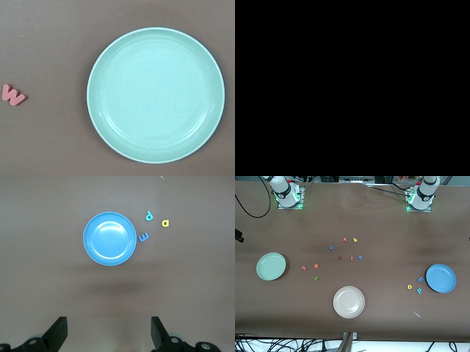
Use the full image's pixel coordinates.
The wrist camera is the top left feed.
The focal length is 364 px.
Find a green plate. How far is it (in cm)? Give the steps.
Location: (155, 95)
Opposite edges: (86, 95), (225, 95)
Span in pixels = 225 - 86 = 139 px
Physical span ~ 20.0 cm
Distance = focal length * physical span / span in pixels = 364 * 20.0 / 139 = 52.4 cm
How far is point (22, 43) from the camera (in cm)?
54.0
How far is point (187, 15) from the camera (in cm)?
52.9
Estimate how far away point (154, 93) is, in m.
0.54
